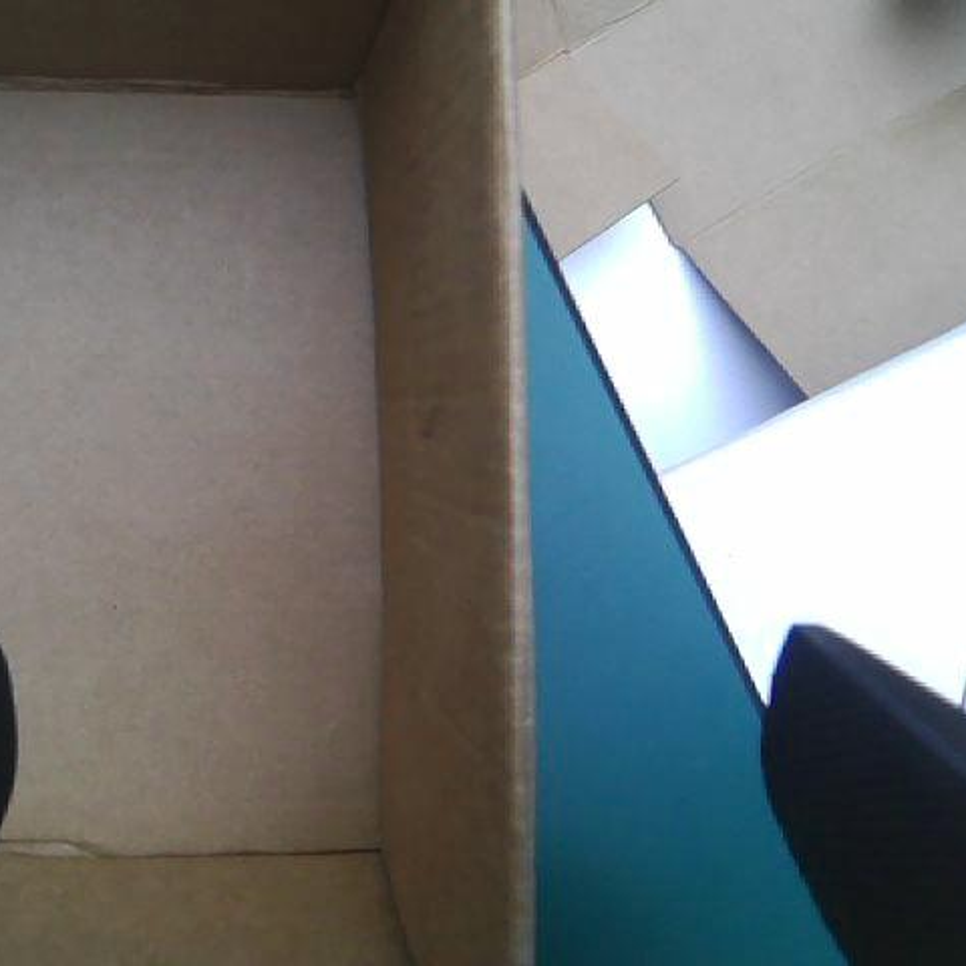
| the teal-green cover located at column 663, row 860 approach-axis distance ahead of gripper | 9.0 cm |
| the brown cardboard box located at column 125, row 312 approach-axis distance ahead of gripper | 12.7 cm |
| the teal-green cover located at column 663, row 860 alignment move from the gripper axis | 7.0 cm right; 11.1 cm down |
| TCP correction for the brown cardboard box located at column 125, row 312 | 6.0 cm left; 1.7 cm up |
